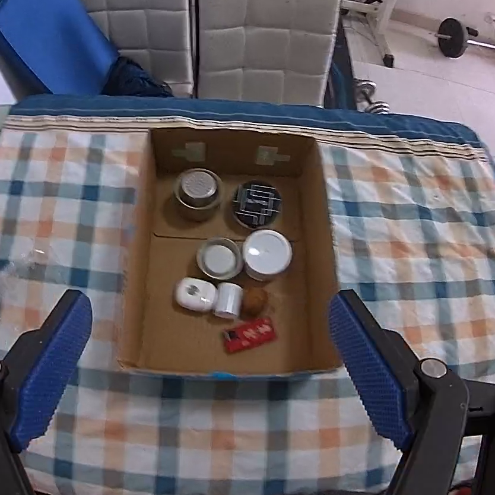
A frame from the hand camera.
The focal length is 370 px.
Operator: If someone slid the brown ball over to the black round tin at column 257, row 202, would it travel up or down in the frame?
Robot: up
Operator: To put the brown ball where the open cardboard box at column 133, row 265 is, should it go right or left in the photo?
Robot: left
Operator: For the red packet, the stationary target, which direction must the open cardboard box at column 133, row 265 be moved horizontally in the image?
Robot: right
